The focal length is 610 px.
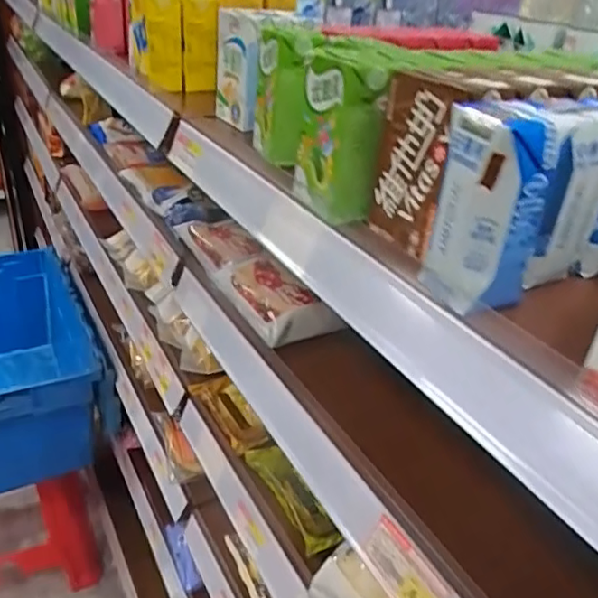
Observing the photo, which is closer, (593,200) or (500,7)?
(593,200)

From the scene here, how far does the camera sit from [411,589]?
15.57 inches

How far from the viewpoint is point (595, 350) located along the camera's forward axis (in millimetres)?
258

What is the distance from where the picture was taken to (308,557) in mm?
588

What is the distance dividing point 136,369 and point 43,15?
83.2 centimetres

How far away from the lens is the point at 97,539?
175.5 centimetres

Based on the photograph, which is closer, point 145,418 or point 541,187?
point 541,187

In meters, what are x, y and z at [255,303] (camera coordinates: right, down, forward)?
(-0.044, 0.004, 0.610)

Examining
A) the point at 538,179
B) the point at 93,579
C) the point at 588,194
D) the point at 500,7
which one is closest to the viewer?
the point at 538,179

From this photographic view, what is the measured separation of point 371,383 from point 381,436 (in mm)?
48

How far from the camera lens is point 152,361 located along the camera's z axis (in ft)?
3.161

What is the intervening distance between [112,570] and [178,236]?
133.7 cm

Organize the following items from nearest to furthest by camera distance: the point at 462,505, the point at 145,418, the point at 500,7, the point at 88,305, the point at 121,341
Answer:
the point at 462,505
the point at 500,7
the point at 145,418
the point at 121,341
the point at 88,305

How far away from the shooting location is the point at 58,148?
1.658m

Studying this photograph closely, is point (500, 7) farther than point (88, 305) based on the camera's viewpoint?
No

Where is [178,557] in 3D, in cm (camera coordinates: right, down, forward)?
(-23.6, 50.7, 118.6)

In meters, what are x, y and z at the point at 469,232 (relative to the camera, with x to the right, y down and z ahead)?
(0.086, -0.034, 0.306)

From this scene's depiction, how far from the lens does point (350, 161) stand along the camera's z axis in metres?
0.405

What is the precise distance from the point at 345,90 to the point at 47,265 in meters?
1.529

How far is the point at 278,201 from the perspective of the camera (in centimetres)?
45.8

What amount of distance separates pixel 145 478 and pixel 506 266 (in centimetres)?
120.2

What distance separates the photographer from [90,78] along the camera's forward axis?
1.107 m

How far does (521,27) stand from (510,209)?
1.272ft
